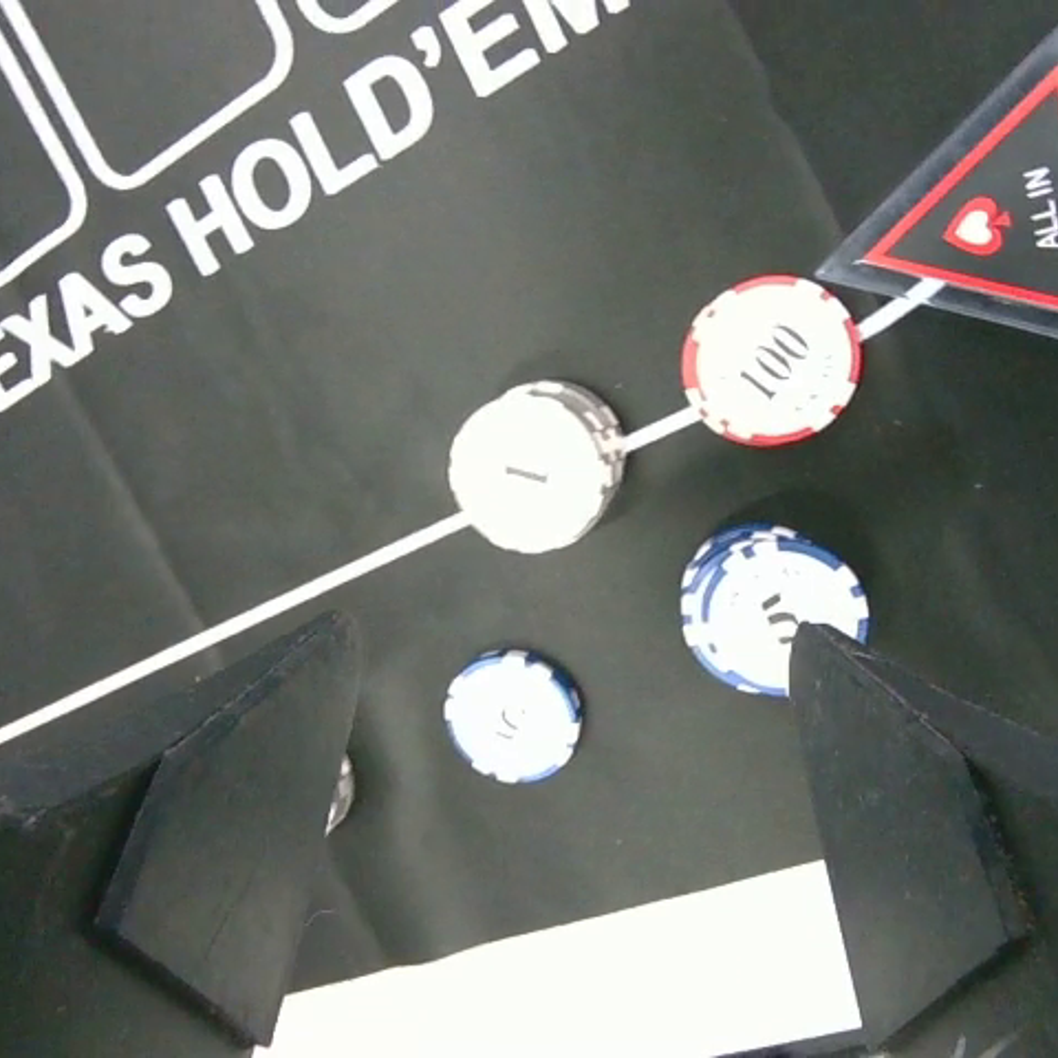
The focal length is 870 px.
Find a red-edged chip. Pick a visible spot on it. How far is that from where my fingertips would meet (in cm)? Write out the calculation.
Where the fingertips would meet: at (573, 635), depth ≈ 14.9 cm
Red-edged chip: at (774, 347), depth ≈ 20.7 cm
Forward = object depth − fingertip depth = 20.7 − 14.9 = 5.8 cm
Right of the fingertips ≈ 4.7 cm
Down from the fingertips ≈ -6.1 cm
Distance = √(forward² + right² + down²) = √(5.8² + 4.7² + (-6.1)²) = 9.6 cm
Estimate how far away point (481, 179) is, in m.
0.219
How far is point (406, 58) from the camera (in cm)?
21.6
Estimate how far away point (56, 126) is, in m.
0.244
